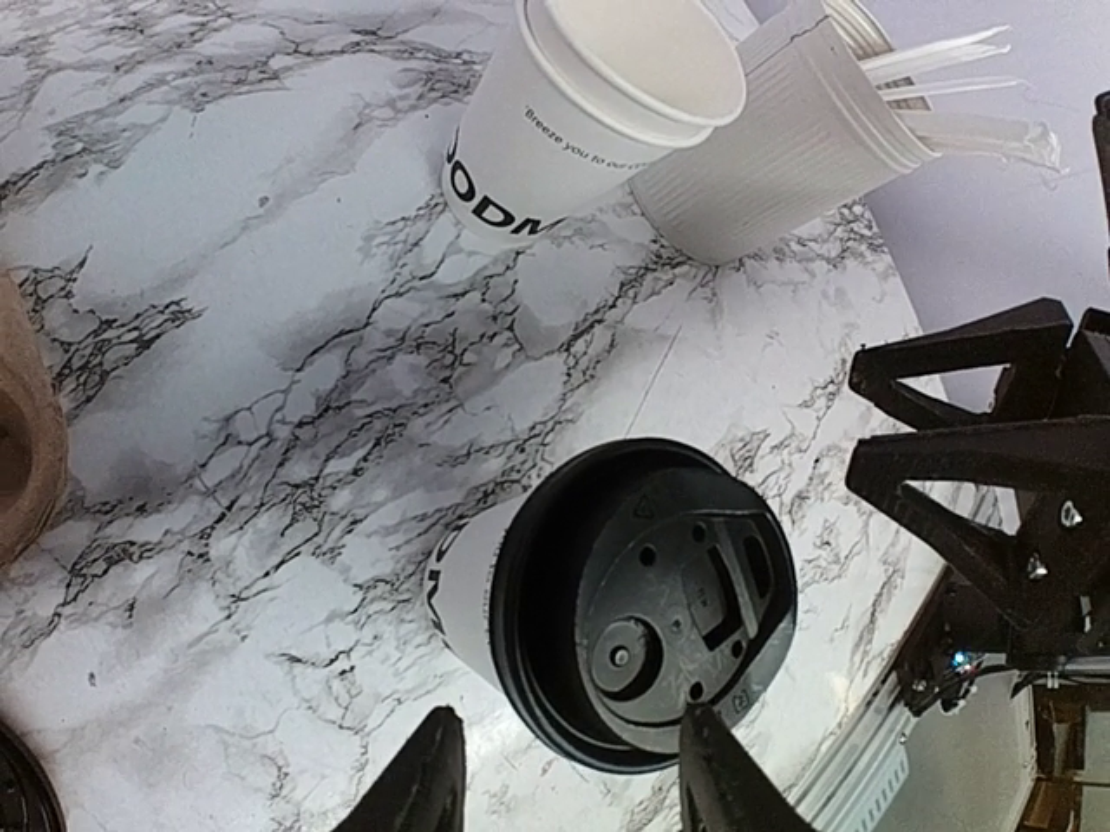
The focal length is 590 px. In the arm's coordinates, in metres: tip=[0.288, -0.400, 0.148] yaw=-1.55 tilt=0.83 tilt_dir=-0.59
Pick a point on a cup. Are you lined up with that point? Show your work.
Cup: at (618, 597)
Spot straight below the gripper: (493, 695)
Gap right in the image ≈ 0.023 m
Gap up in the image ≈ 0.023 m
Image right, in the arm's axes = (cos(yaw), sin(yaw)) = (cos(-1.55), sin(-1.55)) = (0.021, -1.000)
Image up, in the arm's axes = (-sin(yaw), cos(yaw)) = (1.000, 0.021)
Move = gap right × image right + gap up × image up = 0.023 × (0.021, -1.000) + 0.023 × (1.000, 0.021) = (0.023, -0.023) m
New position = tip + move = (0.288, -0.400) + (0.023, -0.023) = (0.311, -0.423) m
Distance to move = √(0.023² + (-0.023)²) = 0.033 m
Lined up (within 0.02 m)? 0.033 ≥ 0.02, so no
